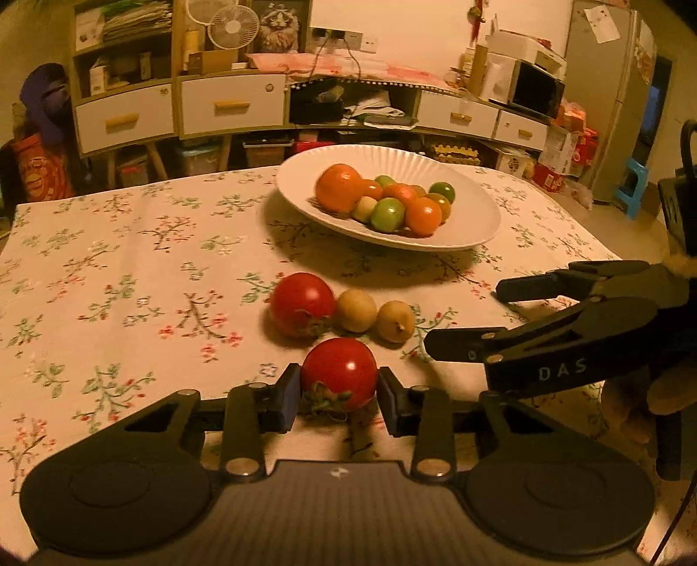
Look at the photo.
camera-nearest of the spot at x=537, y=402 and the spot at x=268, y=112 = spot at x=537, y=402
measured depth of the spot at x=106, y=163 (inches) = 35.3
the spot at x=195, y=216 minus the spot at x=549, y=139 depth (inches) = -44.9
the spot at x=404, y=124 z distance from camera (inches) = 45.3
